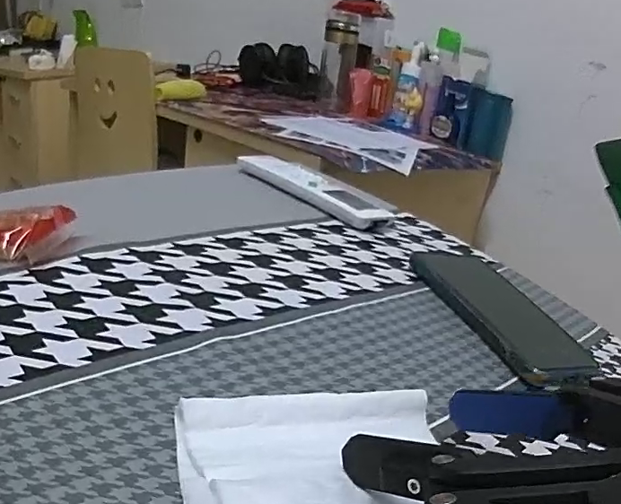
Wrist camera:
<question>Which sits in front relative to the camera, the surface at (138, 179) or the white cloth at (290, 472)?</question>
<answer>The white cloth at (290, 472) is closer.</answer>
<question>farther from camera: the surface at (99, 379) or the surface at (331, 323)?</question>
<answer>My answer is the surface at (331, 323).</answer>
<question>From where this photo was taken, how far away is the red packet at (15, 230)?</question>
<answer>It's about 32.5 centimetres away.</answer>
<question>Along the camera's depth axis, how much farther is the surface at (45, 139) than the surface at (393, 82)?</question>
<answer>40.4 centimetres behind.</answer>
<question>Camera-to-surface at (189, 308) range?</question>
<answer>Close to 31.0 centimetres.</answer>
